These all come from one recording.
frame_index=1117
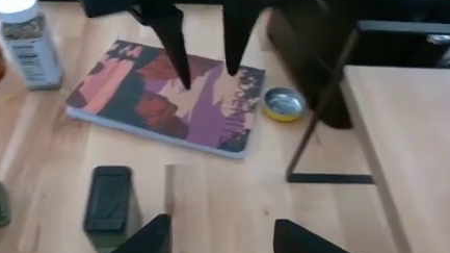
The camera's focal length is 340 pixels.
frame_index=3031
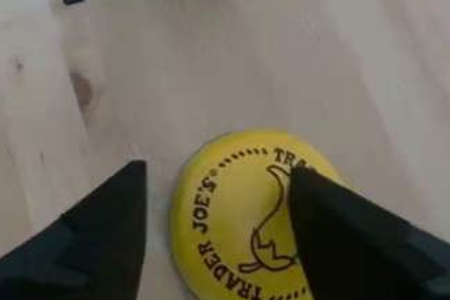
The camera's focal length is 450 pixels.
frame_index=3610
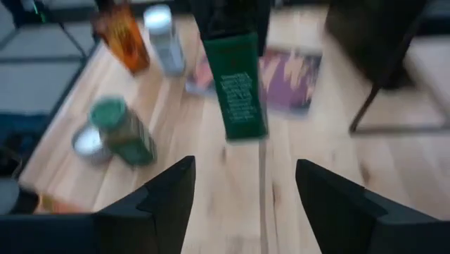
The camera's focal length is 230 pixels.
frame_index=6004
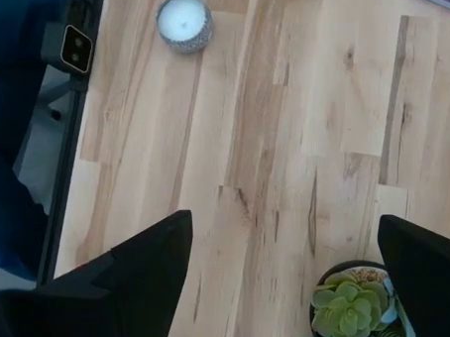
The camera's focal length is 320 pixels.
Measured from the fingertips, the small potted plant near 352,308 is 211mm away.
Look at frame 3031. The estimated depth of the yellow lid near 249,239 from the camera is 114mm.
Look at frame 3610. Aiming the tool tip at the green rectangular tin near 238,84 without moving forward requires 4mm left and 33mm up.
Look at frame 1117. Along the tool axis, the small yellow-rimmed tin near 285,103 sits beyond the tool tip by 329mm.
